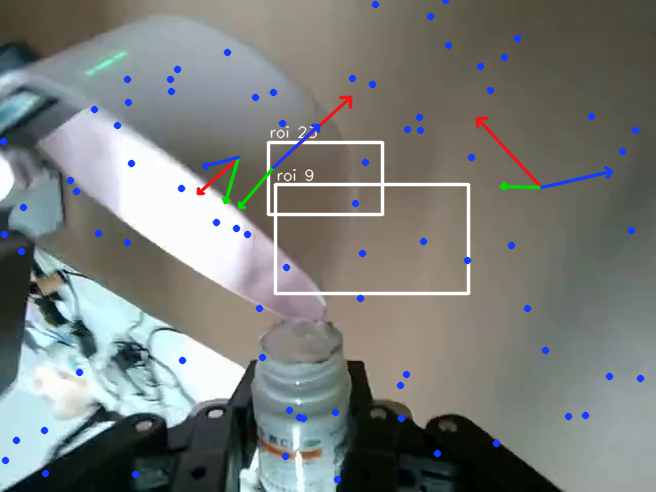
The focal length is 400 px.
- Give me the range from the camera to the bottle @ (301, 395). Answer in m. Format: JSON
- {"result_m": 0.115}
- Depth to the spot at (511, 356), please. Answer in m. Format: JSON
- {"result_m": 0.377}
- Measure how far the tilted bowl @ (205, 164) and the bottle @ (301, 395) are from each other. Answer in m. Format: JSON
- {"result_m": 0.072}
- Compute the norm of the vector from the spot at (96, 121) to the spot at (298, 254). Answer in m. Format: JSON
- {"result_m": 0.141}
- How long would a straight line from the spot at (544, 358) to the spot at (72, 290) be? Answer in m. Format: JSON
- {"result_m": 1.020}
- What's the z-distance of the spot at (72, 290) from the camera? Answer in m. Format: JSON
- {"result_m": 0.961}
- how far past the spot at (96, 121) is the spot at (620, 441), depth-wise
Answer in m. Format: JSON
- {"result_m": 0.159}
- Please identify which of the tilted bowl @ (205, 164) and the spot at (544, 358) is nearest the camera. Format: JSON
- {"result": "tilted bowl @ (205, 164)"}
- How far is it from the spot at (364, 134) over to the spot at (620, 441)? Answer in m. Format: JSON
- {"result_m": 0.360}
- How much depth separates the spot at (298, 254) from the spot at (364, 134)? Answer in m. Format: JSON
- {"result_m": 0.222}
